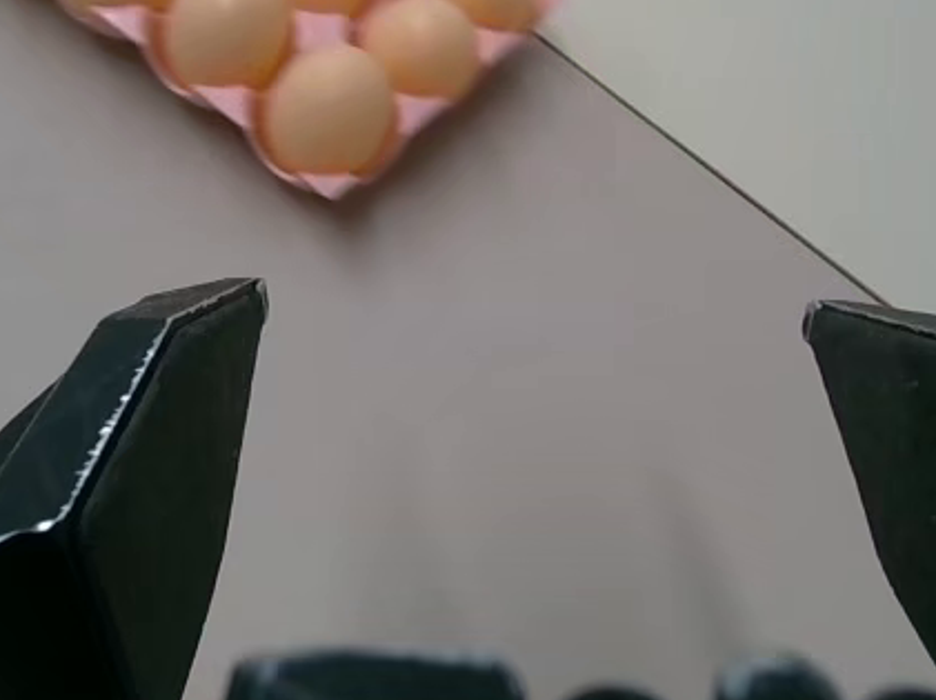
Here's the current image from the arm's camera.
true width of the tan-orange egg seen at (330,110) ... 4.1 cm.
